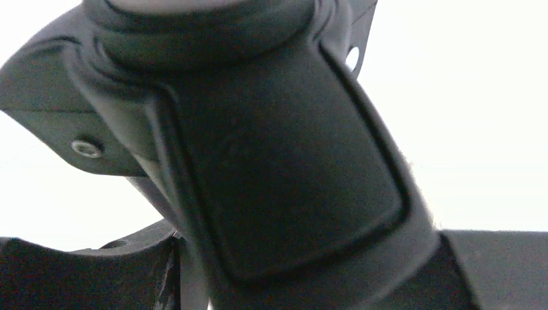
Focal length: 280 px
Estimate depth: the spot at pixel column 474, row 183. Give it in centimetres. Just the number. 41.5
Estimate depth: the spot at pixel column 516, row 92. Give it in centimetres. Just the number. 30.5
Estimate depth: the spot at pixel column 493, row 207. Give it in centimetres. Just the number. 40.4
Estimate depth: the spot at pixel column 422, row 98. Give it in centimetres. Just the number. 38.3
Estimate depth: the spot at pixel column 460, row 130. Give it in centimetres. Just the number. 37.6
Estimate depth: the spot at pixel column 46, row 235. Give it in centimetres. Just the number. 37.7
